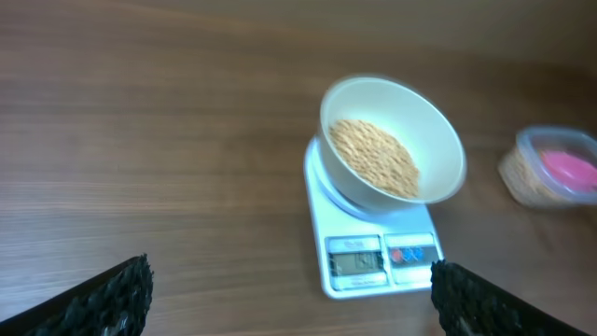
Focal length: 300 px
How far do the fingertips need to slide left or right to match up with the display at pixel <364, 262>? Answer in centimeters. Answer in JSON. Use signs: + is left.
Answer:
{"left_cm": -7.0}
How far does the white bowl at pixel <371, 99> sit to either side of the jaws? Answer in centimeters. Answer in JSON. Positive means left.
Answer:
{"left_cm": -9.1}
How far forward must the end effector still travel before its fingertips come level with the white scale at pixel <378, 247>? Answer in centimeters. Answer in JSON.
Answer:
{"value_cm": 19.3}
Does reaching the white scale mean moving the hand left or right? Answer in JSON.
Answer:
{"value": "right"}
